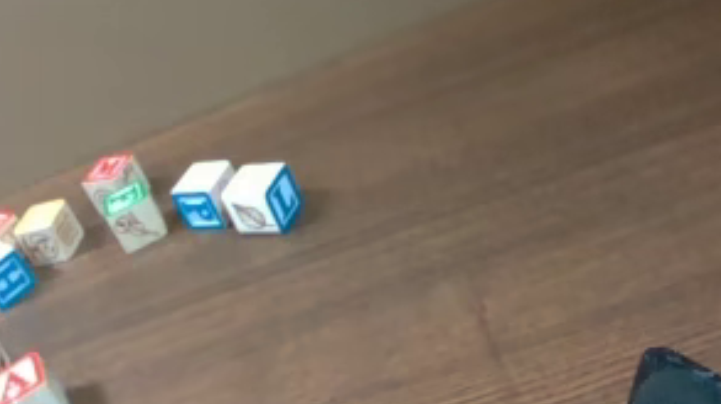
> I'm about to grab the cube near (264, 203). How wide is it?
The estimated width of the cube near (264, 203) is 45 millimeters.
